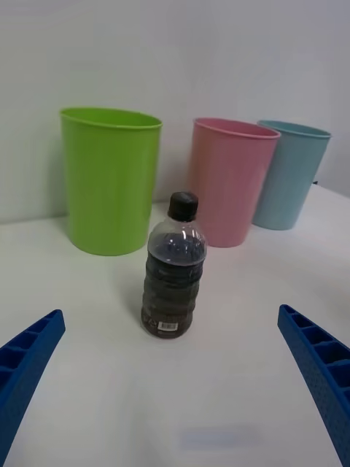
The pink bin at x=230, y=180 to the lime green bin at x=111, y=179, how far (cm)? Answer: About 20.8 cm.
which is deeper the lime green bin at x=111, y=179 or the small PET bottle Answer: The lime green bin.
How far does the pink bin at x=230, y=180 lie from the point of view of this shot (cm)? Answer: About 50.6 cm.
Is the small PET bottle's width under 9 cm? (yes/no) Answer: Yes.
